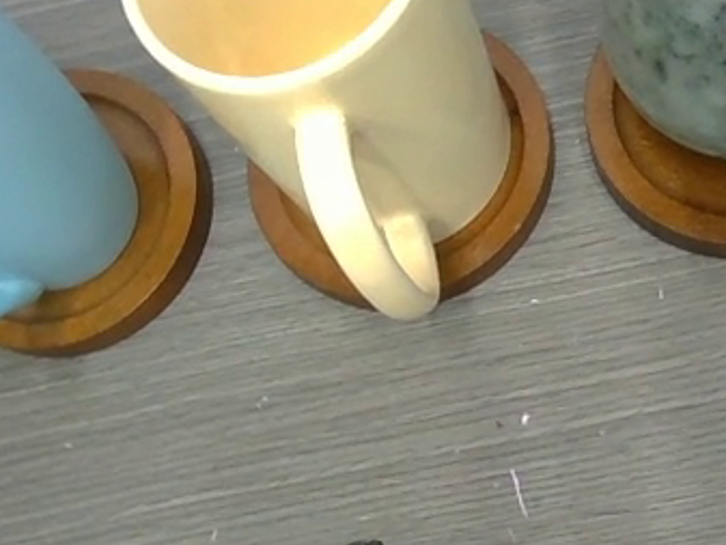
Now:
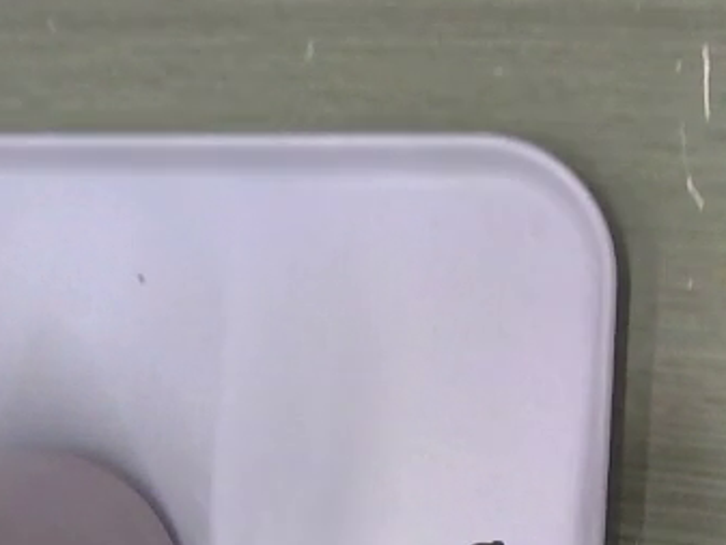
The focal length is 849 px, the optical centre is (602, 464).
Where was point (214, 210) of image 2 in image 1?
out of view
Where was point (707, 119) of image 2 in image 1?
[526, 517]
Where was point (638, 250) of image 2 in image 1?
out of view
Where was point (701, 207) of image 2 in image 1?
out of view
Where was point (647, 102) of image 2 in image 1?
[479, 515]
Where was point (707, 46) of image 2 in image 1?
[513, 467]
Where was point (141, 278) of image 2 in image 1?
out of view
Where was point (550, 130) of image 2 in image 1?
out of view
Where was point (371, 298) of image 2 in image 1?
out of view
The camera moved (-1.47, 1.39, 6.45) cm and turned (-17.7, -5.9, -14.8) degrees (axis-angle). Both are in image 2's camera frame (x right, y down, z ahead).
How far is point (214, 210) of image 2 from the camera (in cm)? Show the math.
In image 1: out of view, so can't triangulate
Depth ≈ 22.9 cm
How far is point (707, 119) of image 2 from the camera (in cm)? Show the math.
In image 1: (526, 517)
Lens distortion: small
With the camera's turn undone = (526, 517) rotated by (17.7, 5.9, 14.8) degrees = (636, 243)
Parallax in y = 243 − 119 = 124 px
Pixels from centre = 243 − 464 = -221 px
Depth = (focal length × move down − pixels from centre × move ahead) / parallax = (849 × 1.39 − (-221) × 6.45) / 124 = (1180.11 − (-1425.45)) / 124 = 2605.56 / 124 = 21.0 cm
